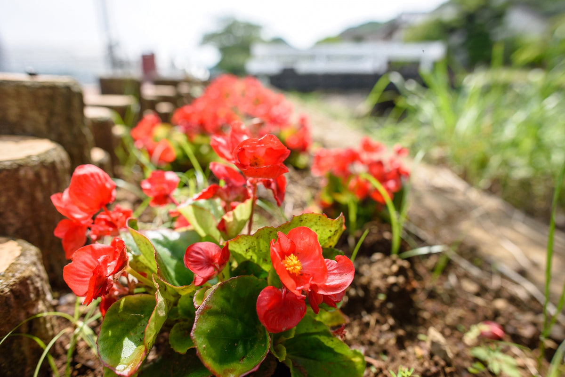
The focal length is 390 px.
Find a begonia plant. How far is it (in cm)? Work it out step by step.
Location: (359, 180)
Endpoints: (318, 194), (406, 168)
Size in the image = sqrt((406 - 318)^2 + (194 - 168)^2) = 92 px
Real size ≈ 11.7 cm
Depth = focal length * real size / size in the image = 390 * 11.7 / 92 = 49.6 cm
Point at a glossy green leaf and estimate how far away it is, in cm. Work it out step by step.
Location: (265, 235)
Endpoints: (230, 252), (343, 221)
Size in the image = sqrt((343 - 230)^2 + (252 - 221)^2) = 117 px
Real size ≈ 8.2 cm
Depth = focal length * real size / size in the image = 390 * 8.2 / 117 = 27.3 cm
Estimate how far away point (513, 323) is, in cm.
46.5
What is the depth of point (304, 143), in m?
0.679
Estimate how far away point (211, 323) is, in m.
0.242
